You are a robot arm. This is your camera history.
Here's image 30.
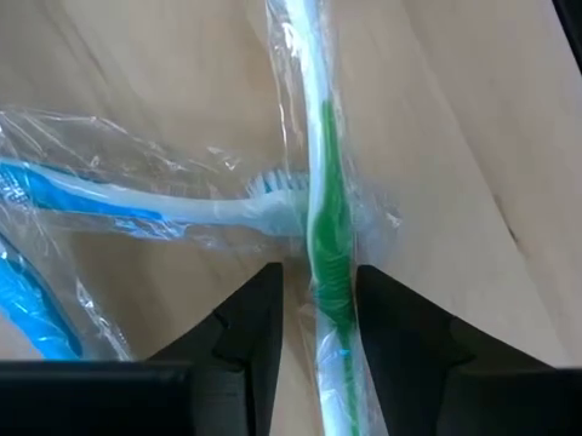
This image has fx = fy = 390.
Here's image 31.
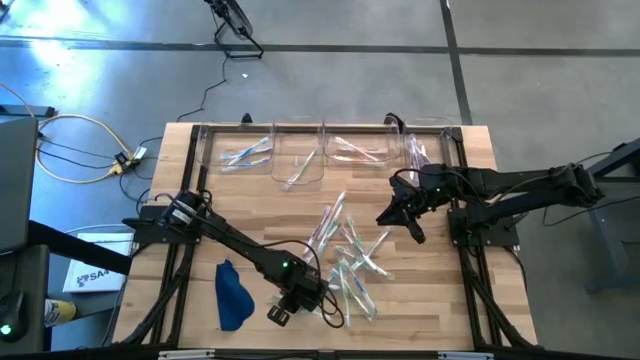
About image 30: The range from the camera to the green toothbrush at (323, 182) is 3.9in.
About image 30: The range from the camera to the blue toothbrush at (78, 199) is 3.5in.
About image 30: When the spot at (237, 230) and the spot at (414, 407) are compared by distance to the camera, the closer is the spot at (414, 407).
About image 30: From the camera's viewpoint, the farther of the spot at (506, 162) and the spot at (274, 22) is the spot at (506, 162).
